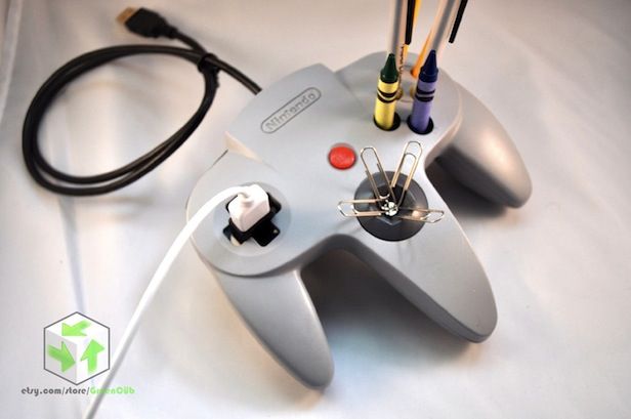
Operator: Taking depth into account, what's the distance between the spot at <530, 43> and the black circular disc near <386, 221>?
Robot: 16.4 cm
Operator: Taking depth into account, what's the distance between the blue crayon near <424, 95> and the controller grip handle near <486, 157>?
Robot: 4.8 cm
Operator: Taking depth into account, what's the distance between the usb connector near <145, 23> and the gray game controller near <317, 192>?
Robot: 16.1 cm
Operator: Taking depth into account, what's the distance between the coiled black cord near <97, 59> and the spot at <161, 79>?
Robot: 3.4 cm
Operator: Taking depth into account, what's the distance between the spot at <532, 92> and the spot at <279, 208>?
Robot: 16.5 cm
